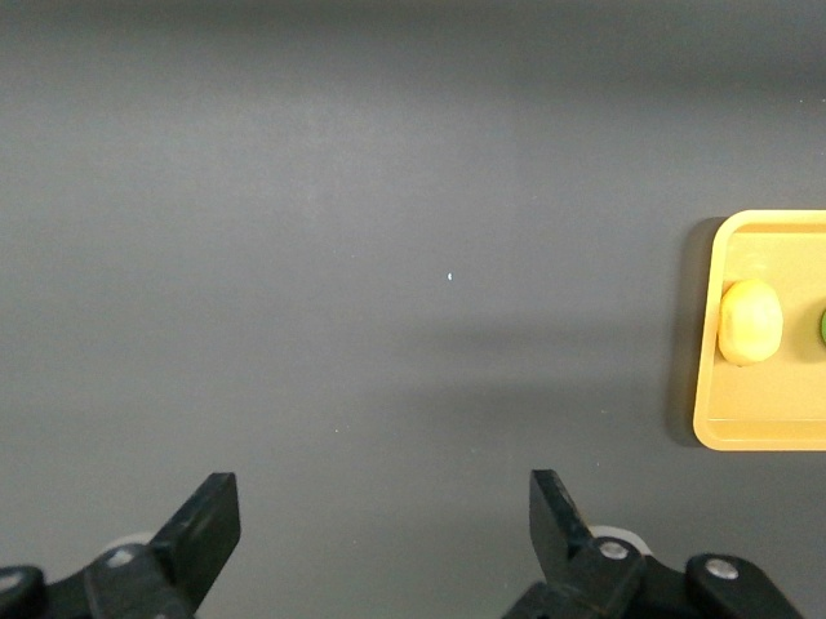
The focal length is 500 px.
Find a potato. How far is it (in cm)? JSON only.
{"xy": [749, 321], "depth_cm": 50.3}
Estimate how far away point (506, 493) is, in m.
0.59
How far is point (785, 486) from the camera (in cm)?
59.0
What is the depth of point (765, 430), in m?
0.57
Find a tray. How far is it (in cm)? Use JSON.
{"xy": [723, 426], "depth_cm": 57.0}
